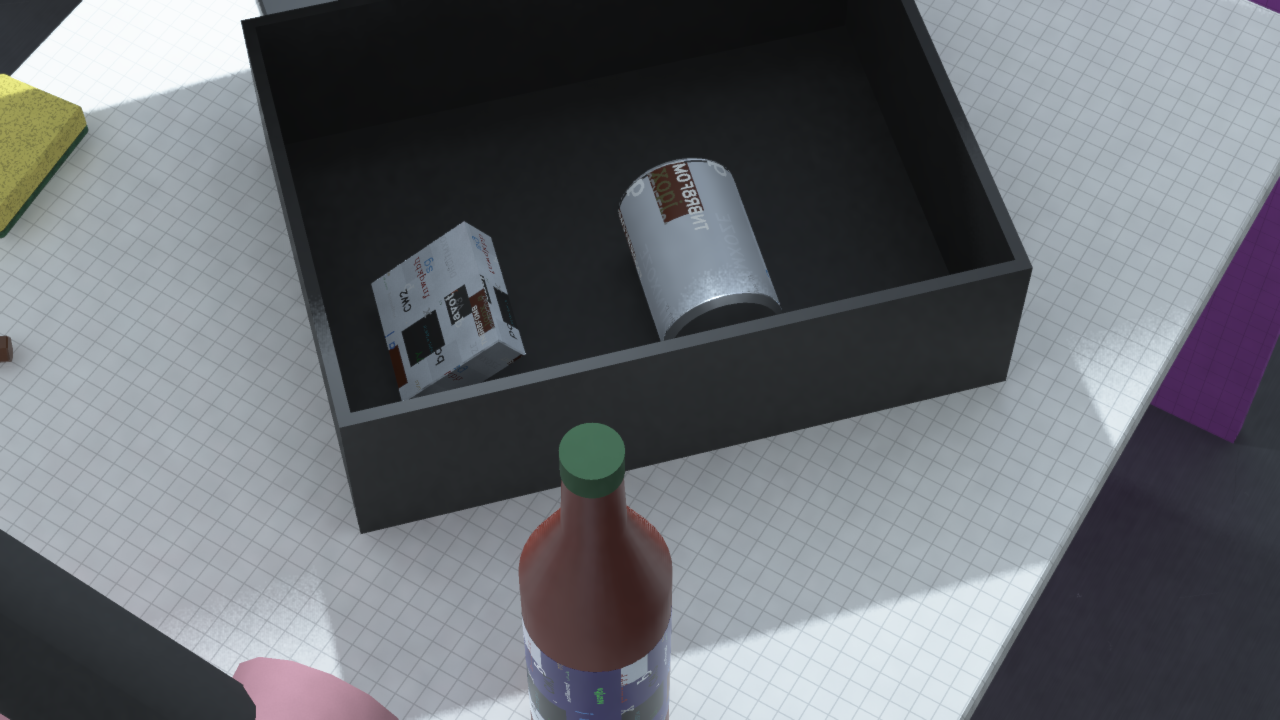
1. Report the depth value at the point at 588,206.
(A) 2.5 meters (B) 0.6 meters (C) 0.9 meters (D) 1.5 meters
D
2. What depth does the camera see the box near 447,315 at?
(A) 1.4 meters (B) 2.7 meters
A
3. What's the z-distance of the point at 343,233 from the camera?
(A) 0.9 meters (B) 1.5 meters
B
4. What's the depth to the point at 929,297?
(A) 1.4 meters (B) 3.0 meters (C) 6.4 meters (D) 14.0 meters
A
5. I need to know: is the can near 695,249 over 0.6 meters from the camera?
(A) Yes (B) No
A
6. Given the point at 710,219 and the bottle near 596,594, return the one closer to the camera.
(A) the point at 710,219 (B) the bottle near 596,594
B
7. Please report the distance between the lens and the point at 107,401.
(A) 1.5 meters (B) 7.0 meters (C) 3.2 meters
A
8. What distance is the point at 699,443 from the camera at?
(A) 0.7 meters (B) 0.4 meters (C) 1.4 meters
C
